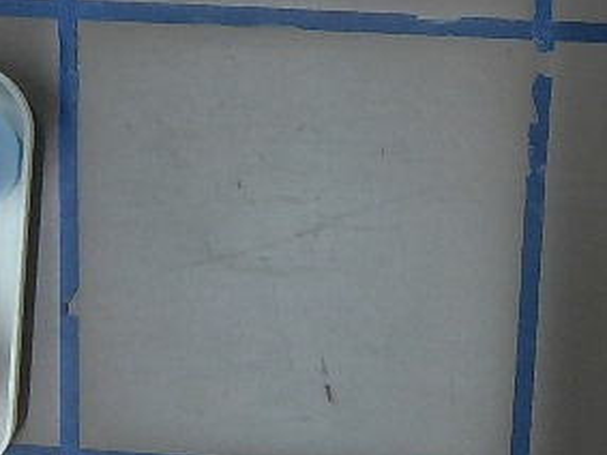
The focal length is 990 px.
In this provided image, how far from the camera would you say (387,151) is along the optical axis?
0.504 m

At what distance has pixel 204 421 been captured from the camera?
0.551 metres

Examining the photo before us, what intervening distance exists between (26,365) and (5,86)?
0.150 metres

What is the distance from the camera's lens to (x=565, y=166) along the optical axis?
1.603ft

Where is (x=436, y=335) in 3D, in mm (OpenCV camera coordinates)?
(69, 57, 519)

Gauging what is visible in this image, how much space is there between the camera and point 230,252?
53.0 cm

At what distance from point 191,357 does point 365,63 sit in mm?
181

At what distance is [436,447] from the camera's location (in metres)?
0.531

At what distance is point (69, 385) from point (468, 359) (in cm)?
21.4

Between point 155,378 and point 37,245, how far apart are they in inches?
3.67

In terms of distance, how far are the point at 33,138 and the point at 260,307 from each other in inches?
5.65

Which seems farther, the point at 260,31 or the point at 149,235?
the point at 149,235

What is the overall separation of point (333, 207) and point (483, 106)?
0.093m

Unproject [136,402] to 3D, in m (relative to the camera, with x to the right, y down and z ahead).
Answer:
(-0.088, 0.093, 0.556)

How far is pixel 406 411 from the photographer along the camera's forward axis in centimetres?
53.0

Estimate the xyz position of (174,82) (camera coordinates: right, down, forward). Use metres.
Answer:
(-0.065, -0.074, 0.517)

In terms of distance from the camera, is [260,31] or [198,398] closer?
[260,31]

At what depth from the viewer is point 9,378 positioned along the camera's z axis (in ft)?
1.813

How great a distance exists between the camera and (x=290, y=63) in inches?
19.84

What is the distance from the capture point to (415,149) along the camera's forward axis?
1.644 ft

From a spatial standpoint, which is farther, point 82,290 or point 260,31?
point 82,290
